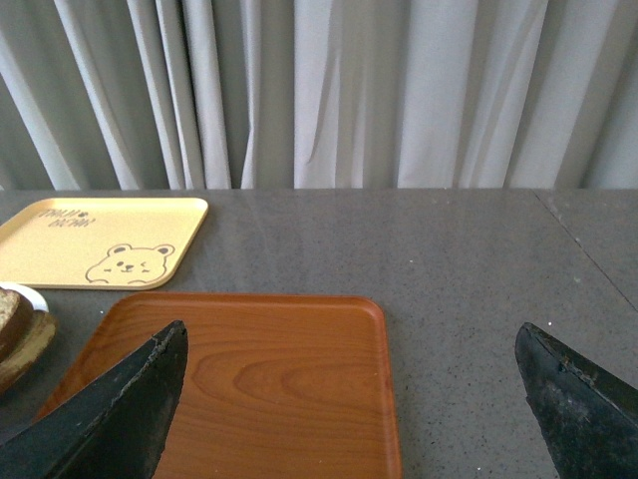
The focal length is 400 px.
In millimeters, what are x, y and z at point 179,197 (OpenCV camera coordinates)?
(-245, -83, 697)

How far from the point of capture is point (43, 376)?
1.252ft

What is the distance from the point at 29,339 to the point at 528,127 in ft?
2.330

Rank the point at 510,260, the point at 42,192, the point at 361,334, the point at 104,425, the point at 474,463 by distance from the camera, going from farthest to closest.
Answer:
the point at 42,192
the point at 510,260
the point at 361,334
the point at 474,463
the point at 104,425

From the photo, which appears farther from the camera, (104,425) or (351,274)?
(351,274)

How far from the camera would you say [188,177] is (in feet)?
2.311

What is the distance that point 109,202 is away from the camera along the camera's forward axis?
26.27 inches

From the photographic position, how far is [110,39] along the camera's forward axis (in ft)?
1.993

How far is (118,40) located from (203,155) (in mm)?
211

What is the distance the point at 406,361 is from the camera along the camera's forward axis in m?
0.390

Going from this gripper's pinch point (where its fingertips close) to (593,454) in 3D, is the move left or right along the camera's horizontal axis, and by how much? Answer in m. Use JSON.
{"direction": "right", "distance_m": 0.044}

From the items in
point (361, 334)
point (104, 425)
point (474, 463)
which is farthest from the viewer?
point (361, 334)

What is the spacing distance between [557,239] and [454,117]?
235 mm

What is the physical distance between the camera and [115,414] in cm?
6.8

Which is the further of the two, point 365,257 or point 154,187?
point 154,187

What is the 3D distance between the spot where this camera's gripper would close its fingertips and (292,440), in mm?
264

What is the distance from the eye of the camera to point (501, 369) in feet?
1.252

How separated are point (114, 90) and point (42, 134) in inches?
6.17

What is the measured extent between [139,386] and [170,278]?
455 mm

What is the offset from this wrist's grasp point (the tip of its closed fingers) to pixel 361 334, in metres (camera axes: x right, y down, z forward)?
(0.036, 0.073, 0.319)

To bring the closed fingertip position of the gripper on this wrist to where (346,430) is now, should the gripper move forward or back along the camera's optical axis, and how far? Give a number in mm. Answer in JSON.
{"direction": "forward", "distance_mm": 230}

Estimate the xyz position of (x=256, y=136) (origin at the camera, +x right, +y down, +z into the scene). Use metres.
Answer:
(-0.104, -0.180, 0.659)

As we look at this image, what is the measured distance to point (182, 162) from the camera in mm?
691

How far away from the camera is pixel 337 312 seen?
0.448 m

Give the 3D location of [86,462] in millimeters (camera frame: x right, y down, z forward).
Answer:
(-37, 35, 62)

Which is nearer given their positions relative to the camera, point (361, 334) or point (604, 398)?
point (604, 398)

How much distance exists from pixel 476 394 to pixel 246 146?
52.3 centimetres
